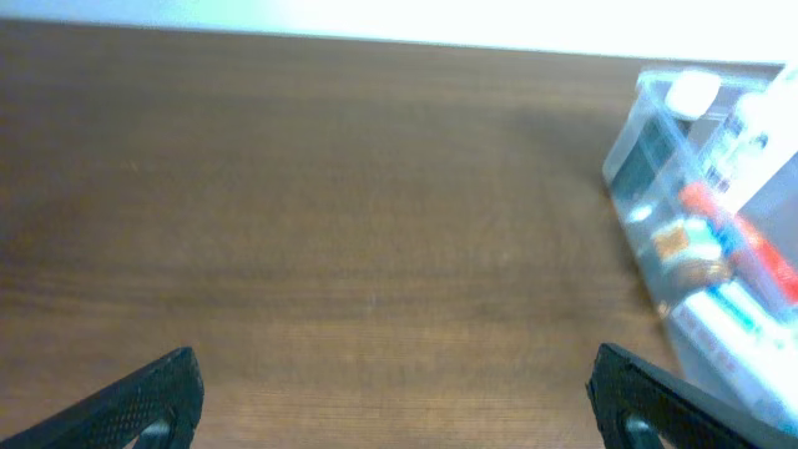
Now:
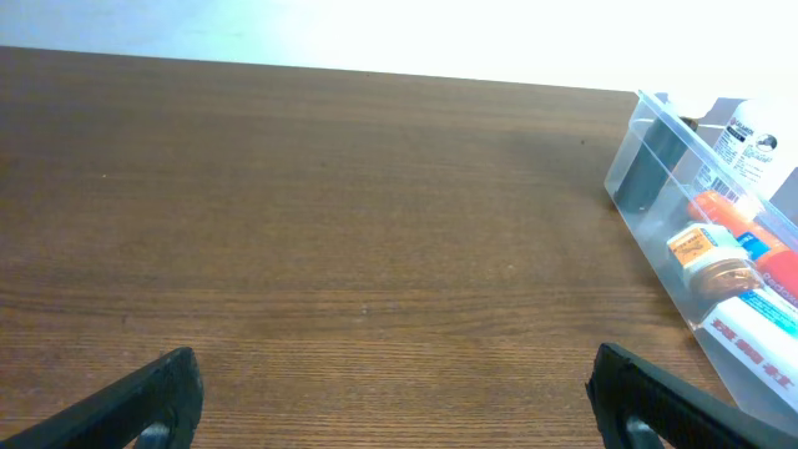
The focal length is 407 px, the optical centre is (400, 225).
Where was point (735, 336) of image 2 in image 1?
[696, 326]
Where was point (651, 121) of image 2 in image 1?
[649, 115]
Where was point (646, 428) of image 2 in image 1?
on the gripper
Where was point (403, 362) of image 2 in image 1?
[406, 346]
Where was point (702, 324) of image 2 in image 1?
[670, 314]
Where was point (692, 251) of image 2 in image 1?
[672, 246]
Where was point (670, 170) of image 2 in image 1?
[660, 168]
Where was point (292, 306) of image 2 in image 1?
[311, 294]
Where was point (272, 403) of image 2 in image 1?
[298, 381]
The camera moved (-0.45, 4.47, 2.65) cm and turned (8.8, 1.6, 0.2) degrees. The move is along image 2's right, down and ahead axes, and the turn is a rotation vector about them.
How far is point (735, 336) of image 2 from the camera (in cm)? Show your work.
Same point in image 1: (696, 326)
Lens distortion: small
Without the rotation = (696, 326) rotated by (-8.8, -1.6, -0.2) degrees = (694, 392)
Parallax in y = 392 - 336 = 56 px
Pixels from centre = 392 - 225 = 167 px
Depth = (focal length · move down - pixels from centre · move ahead) / parallax = (407 · 4.47 - 167 · 2.65) / 56 = (1819.29 - 442.55) / 56 = 1376.74 / 56 = 24.6 cm
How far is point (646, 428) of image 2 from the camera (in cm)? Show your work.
Same point in image 1: it moves with the camera, so can't triangulate
Estimated depth ≈ 7.7 cm
